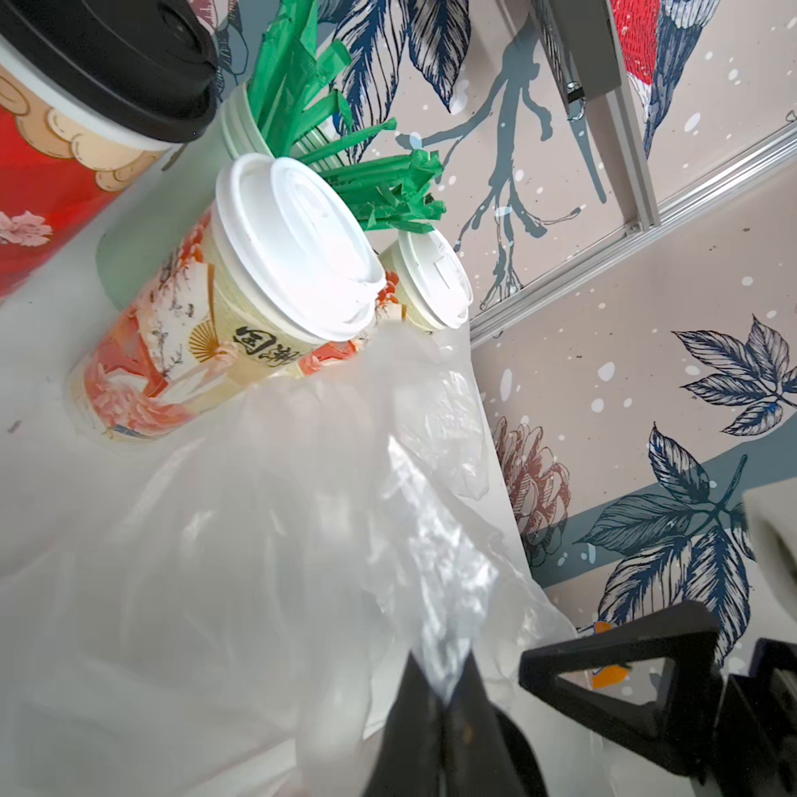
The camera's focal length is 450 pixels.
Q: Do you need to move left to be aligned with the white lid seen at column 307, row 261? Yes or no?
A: Yes.
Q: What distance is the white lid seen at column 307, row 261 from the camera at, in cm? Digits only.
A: 18.4
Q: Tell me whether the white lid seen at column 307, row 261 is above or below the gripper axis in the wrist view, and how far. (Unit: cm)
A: up: 4.9
